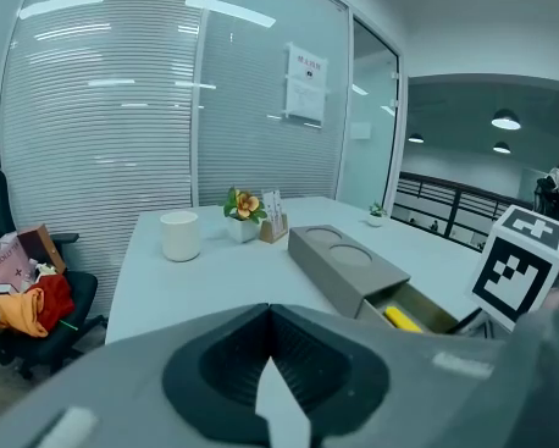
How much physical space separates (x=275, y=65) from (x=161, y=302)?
1.229 metres

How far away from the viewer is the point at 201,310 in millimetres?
256

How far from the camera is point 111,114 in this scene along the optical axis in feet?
1.838

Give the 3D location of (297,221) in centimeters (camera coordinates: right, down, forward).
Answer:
(6.5, -0.9, 67.3)

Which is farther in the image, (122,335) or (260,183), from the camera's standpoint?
(260,183)

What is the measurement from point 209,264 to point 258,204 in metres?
0.175

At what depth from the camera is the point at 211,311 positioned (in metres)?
0.257

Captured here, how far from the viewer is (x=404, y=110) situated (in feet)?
5.419

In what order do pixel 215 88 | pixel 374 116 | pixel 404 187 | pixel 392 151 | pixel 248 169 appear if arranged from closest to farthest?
pixel 215 88 < pixel 248 169 < pixel 374 116 < pixel 392 151 < pixel 404 187

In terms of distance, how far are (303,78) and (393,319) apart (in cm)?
128.6

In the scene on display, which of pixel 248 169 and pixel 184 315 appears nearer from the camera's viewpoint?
pixel 184 315

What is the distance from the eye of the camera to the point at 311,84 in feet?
3.338

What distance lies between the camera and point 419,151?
5.160 meters

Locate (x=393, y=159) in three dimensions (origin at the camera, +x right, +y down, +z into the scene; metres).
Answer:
(1.292, -0.713, 1.840)

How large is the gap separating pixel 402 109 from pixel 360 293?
7.623ft

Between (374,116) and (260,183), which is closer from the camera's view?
(260,183)

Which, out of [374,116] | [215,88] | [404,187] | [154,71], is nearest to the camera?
[154,71]

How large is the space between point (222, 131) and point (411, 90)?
4.024 m

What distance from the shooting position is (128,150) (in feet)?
2.173

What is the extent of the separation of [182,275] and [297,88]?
3.882 ft

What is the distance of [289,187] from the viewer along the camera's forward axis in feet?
4.003

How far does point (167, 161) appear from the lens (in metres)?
0.776

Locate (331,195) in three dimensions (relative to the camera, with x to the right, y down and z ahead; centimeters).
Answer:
(42.2, -22.5, 146.4)
